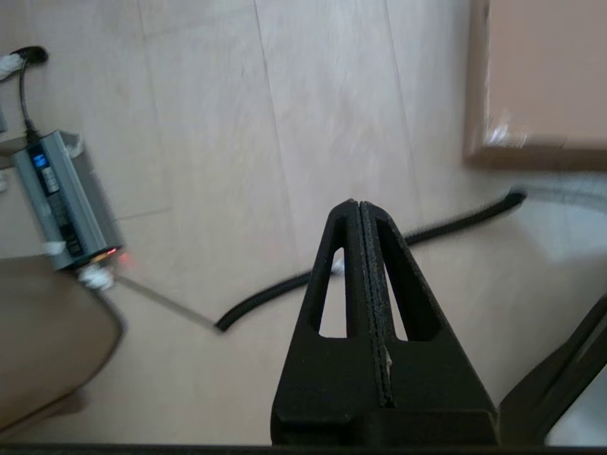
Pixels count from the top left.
nearer the camera? pixel (9, 134) or pixel (463, 85) -> Pixel (463, 85)
how far away is pixel (261, 434) from the camera in this shot
A rough figure will do. -> 700 millimetres
Tell me the distance from the viewpoint to pixel (439, 131). A rough figure will do. -> 599 millimetres
Say the depth of pixel (406, 92). A rough figure will do. -> 604 millimetres
Is pixel (239, 259) more than 300 millimetres from where the picture was taken? True or false? -> True
